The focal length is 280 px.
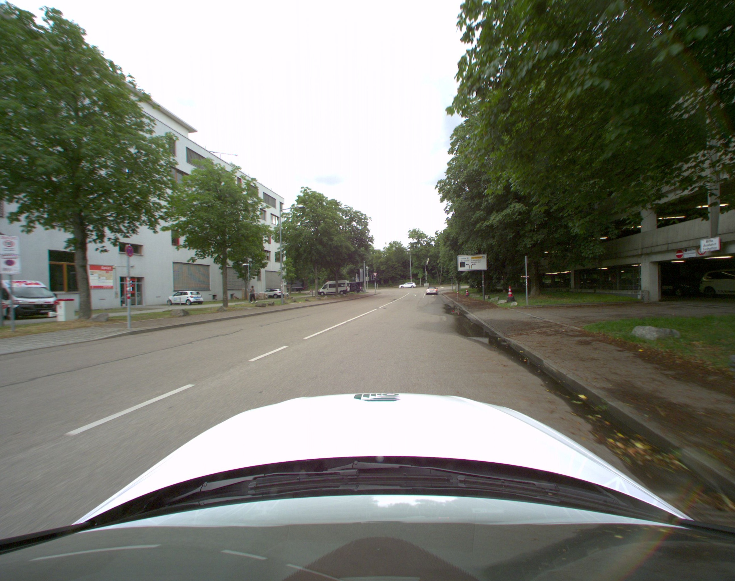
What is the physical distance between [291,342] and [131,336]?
18.4 ft

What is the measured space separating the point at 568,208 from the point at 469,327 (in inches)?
909

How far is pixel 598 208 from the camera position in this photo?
696 centimetres

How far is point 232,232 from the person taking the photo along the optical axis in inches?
769

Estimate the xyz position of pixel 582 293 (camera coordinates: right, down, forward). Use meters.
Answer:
(14.71, 0.34, 19.33)

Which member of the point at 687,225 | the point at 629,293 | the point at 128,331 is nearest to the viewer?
the point at 128,331

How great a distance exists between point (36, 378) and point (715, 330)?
537 inches

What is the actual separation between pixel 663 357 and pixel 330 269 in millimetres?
40883

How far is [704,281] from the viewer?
57.1ft

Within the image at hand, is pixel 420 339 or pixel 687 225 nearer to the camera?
pixel 420 339

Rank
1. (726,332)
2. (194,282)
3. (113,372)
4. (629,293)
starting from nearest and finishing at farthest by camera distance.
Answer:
(113,372)
(726,332)
(629,293)
(194,282)

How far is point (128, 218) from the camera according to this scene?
38.1ft

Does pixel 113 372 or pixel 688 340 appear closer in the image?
pixel 113 372

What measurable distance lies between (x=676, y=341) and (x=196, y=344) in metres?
11.3

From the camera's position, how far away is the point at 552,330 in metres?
8.72

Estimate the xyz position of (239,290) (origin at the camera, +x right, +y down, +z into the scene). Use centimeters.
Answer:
(-2121, 27, 4392)

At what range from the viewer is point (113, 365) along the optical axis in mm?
5416

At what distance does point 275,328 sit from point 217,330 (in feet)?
6.66

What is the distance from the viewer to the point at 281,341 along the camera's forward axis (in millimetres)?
7708

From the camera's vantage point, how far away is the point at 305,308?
842 inches

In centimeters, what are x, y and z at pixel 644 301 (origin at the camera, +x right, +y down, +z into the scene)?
(1475, 68, 1495)

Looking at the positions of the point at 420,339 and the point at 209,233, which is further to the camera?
the point at 209,233

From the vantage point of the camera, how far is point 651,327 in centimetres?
645
